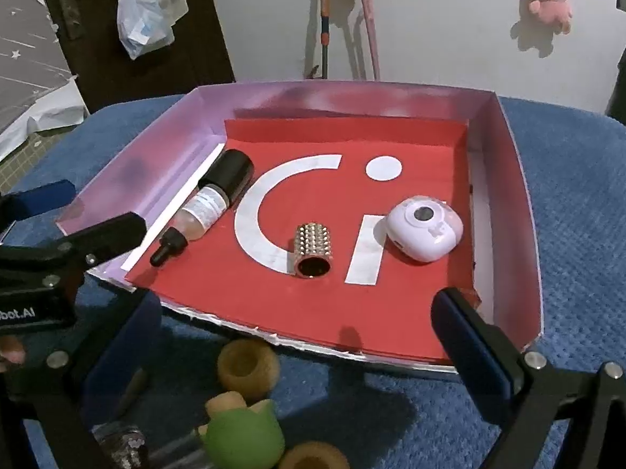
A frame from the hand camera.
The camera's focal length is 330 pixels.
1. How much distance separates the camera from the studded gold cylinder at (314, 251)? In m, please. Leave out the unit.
0.205
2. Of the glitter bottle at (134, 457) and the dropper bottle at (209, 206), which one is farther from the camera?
dropper bottle
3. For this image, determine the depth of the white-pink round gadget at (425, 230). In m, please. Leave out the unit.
0.196
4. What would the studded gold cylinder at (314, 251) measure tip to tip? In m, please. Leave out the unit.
0.037
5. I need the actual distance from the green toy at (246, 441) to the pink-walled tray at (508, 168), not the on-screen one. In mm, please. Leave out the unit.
220
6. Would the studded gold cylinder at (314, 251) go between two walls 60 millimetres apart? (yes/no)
yes
